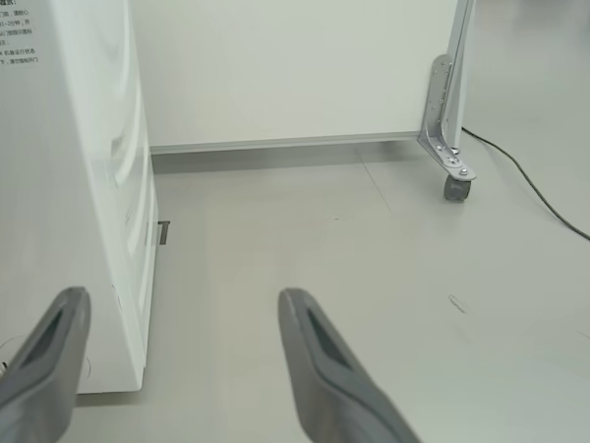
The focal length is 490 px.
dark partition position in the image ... Not in frame
point-to-point distance the wheeled partition @ [304, 23]–the surface at [318, 73] (m) ... 0.099
